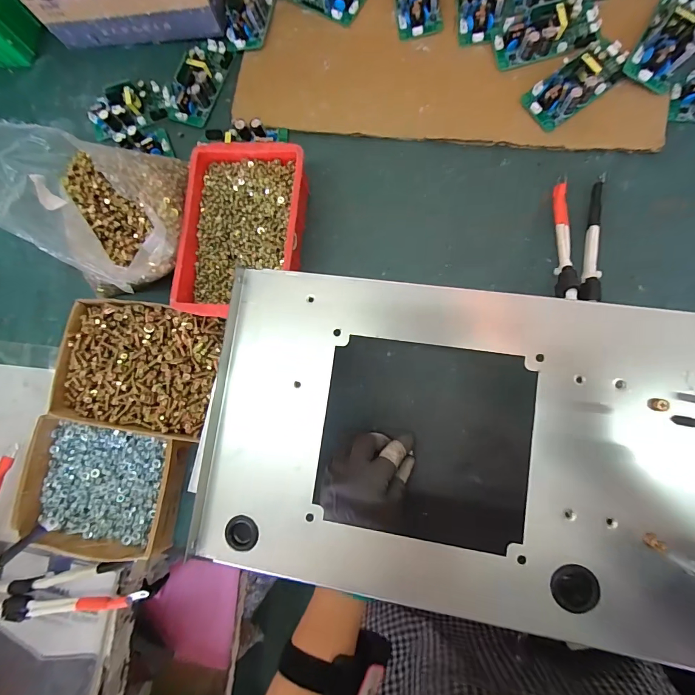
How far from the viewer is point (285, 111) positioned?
0.475 metres

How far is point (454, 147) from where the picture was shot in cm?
45.2

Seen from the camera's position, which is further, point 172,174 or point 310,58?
point 310,58

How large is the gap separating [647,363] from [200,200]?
481 mm

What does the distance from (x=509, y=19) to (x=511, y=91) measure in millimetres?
80

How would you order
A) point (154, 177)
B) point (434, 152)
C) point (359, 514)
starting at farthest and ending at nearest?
point (434, 152)
point (154, 177)
point (359, 514)

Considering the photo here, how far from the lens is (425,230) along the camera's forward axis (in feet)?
1.463

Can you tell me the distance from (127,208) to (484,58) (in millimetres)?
461

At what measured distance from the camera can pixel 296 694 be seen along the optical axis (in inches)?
11.84

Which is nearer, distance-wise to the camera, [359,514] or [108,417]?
[359,514]

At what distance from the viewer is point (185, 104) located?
488mm

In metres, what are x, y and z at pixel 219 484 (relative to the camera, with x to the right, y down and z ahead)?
(-0.100, 0.107, 0.291)

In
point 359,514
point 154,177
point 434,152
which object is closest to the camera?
point 359,514

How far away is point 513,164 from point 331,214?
22.3 centimetres

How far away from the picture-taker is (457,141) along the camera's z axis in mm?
453

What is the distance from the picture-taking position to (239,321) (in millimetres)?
303

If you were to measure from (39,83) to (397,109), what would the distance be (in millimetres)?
513

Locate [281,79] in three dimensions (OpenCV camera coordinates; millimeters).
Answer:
(-86, -348, 483)

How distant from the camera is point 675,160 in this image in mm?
412

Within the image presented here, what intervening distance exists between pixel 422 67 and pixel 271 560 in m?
0.565

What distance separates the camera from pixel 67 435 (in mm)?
448

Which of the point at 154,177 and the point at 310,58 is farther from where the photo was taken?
the point at 310,58

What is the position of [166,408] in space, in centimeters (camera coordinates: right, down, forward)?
(-20.1, 6.8, 41.3)
